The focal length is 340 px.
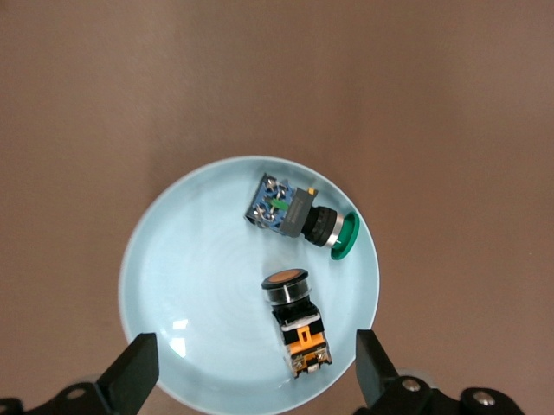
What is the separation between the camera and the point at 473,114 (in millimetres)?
295

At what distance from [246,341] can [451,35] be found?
1.022 ft

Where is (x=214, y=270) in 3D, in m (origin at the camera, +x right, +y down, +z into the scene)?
(-0.049, 0.044, 0.248)

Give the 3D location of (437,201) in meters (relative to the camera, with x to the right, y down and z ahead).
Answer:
(0.135, -0.009, 0.287)

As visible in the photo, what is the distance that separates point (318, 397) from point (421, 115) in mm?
247

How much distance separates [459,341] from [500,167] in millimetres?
160

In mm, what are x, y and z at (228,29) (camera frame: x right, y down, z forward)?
(-39, -137, 252)

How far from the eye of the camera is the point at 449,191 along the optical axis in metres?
0.289

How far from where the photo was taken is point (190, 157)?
0.245m

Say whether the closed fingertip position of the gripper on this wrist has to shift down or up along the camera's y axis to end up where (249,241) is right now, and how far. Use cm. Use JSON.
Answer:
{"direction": "up", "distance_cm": 3.9}

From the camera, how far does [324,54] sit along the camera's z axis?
267mm

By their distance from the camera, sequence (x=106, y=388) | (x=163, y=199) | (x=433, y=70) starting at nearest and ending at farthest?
1. (x=106, y=388)
2. (x=163, y=199)
3. (x=433, y=70)

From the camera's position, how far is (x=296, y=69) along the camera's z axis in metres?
0.263

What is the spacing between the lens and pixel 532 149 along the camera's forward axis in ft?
1.010

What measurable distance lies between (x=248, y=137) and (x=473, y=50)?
21.9 cm

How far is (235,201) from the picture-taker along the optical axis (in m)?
0.252

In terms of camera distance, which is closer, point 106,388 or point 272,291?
point 106,388

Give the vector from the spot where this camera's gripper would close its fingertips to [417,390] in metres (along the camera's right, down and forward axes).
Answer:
(0.052, -0.008, -0.064)

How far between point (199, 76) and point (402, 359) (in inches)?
10.92

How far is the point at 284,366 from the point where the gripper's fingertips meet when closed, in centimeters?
11.2

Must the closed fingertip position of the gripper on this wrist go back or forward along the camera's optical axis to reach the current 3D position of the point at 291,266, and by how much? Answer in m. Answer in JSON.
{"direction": "forward", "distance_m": 0.096}

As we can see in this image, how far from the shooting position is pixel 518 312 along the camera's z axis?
0.302m

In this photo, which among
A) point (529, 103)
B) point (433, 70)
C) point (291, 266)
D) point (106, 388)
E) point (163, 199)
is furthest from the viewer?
point (529, 103)

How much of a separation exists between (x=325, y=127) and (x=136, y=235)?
0.162m

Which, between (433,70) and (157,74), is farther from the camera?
(433,70)

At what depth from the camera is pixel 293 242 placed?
26.0cm
